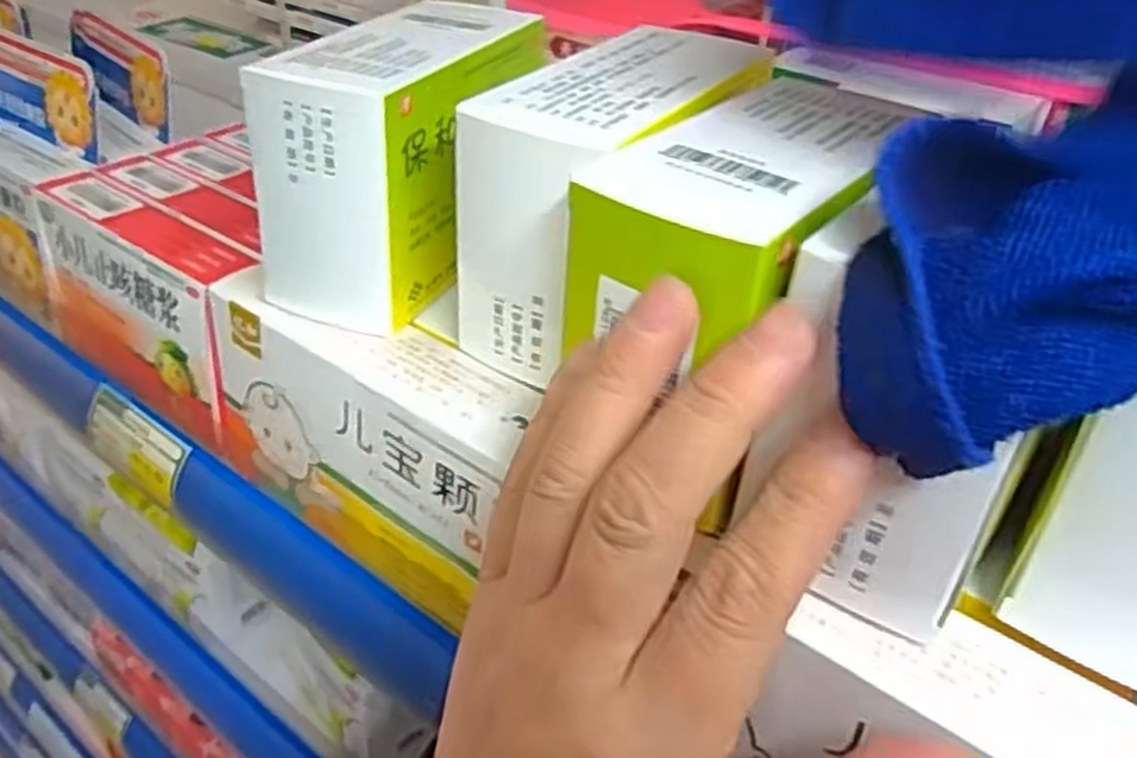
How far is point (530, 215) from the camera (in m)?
0.285
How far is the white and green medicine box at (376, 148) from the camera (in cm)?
34.8
